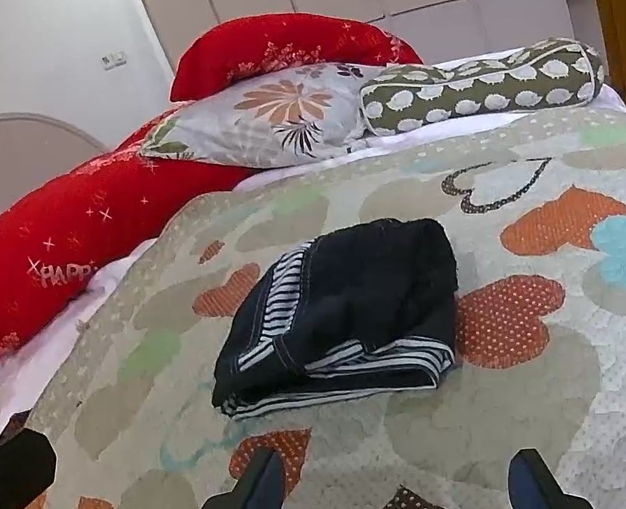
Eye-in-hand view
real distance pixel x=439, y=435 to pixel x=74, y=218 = 791 mm
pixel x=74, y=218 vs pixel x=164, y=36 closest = Pixel x=74, y=218
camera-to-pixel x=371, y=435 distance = 237 mm
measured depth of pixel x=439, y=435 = 215 mm
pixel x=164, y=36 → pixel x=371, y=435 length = 2704 mm
